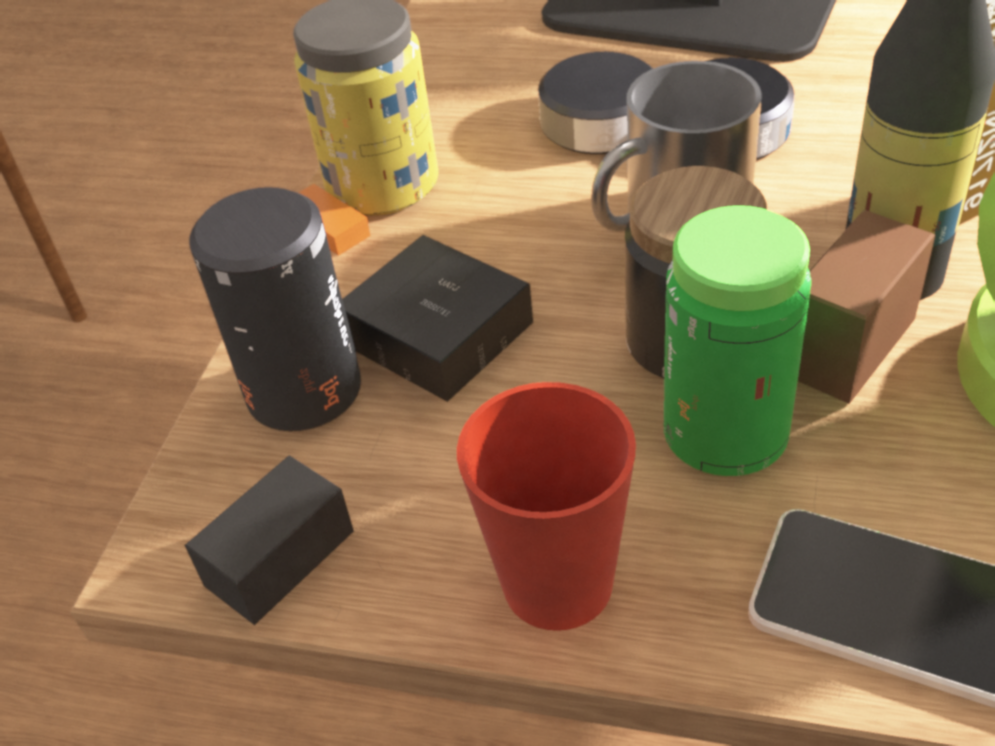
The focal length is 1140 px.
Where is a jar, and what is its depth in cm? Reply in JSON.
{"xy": [366, 104], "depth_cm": 69.1}
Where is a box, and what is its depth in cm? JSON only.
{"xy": [437, 316], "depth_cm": 63.4}
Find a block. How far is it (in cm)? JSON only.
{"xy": [862, 302], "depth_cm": 56.6}
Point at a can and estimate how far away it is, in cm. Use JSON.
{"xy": [588, 100], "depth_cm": 76.9}
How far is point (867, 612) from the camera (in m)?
0.506
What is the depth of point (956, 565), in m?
0.519
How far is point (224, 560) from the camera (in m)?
0.523
